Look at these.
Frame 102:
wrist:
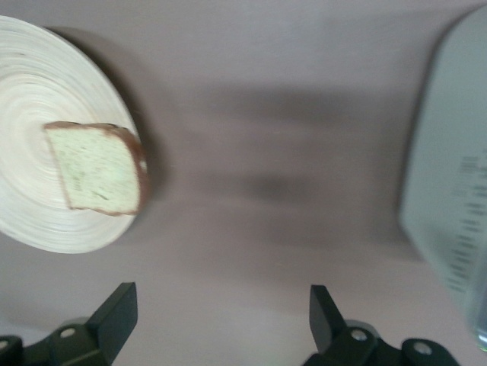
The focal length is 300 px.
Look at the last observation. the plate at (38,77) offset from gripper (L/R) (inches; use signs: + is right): -9
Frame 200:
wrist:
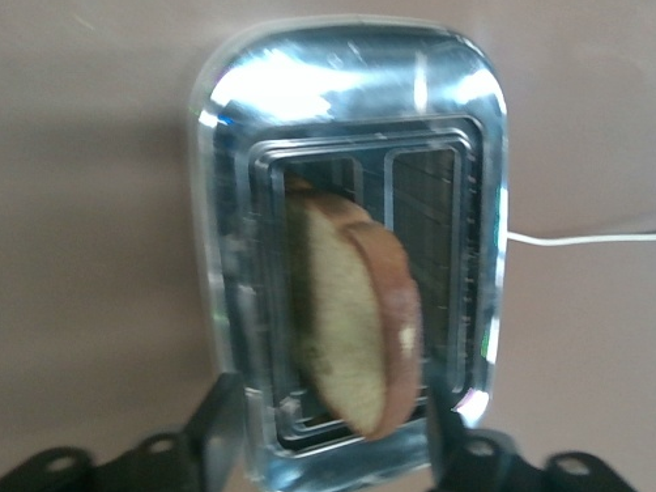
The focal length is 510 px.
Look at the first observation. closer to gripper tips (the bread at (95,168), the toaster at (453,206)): toaster
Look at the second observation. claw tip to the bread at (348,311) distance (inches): 2
